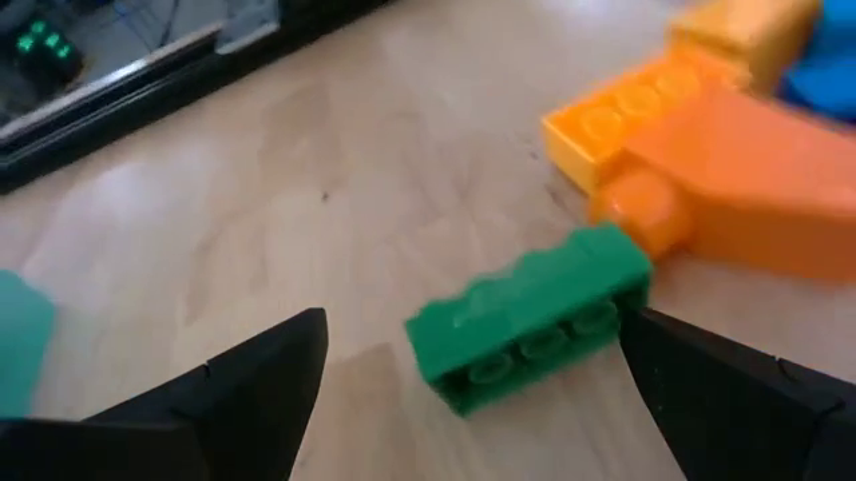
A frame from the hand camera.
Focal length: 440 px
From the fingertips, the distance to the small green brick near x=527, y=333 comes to 14 millimetres.
